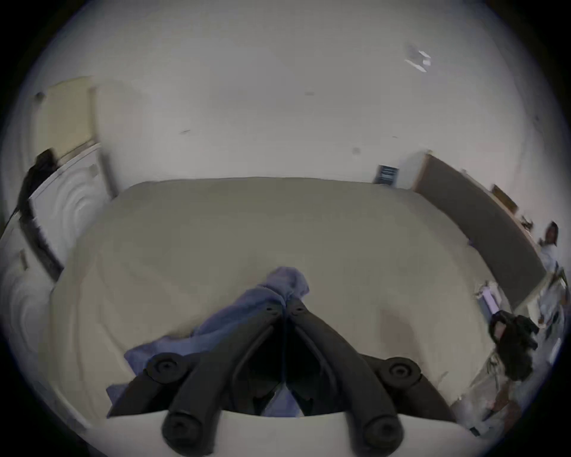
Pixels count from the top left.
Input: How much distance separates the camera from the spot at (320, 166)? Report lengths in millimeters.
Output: 932 mm
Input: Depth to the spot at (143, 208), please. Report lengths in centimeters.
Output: 57.4 cm
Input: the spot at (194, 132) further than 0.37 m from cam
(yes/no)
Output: yes
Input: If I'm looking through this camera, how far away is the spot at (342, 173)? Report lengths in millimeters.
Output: 979 mm
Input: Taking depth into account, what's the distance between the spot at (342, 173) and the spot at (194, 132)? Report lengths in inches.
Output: 34.9 in
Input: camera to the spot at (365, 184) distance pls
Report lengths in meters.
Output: 0.964 m
